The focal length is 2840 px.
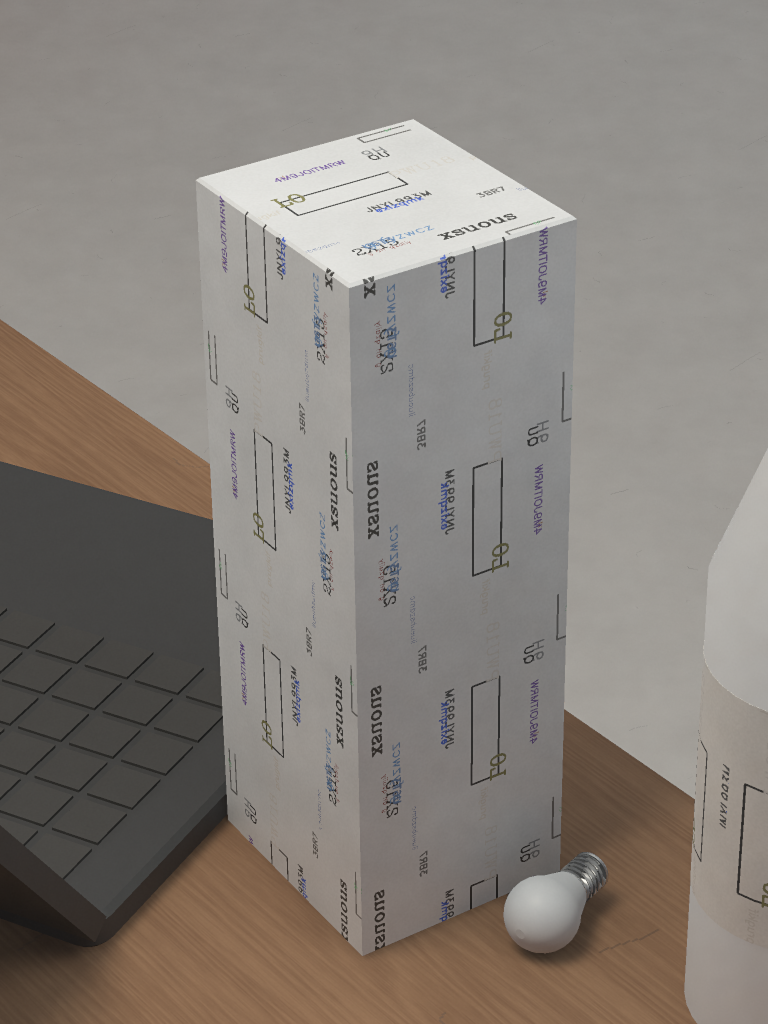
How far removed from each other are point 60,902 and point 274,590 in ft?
0.34

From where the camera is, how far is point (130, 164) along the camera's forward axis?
290.0cm

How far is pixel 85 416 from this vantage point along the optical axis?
1.08 m

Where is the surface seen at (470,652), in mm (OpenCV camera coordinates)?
(24, 38, 778)

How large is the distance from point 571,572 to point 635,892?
4.611 ft

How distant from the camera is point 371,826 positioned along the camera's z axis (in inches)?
30.97

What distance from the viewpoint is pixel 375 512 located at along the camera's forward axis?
2.412ft

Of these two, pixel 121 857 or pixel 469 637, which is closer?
pixel 469 637

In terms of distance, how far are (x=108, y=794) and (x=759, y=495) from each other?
0.816ft

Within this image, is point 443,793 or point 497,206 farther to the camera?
point 443,793

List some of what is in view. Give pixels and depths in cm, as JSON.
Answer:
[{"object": "bulb", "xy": [553, 904], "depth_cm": 79.7}]

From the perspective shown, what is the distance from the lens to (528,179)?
9.376ft

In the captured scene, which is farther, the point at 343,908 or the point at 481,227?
the point at 343,908

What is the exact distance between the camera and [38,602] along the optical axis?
3.104 ft

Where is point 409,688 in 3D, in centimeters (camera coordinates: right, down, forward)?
(0.7, 4.8, 77.1)

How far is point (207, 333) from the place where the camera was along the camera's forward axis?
0.77m

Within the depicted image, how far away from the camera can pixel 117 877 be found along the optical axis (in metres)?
0.82

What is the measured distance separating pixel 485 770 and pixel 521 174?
211.0 centimetres
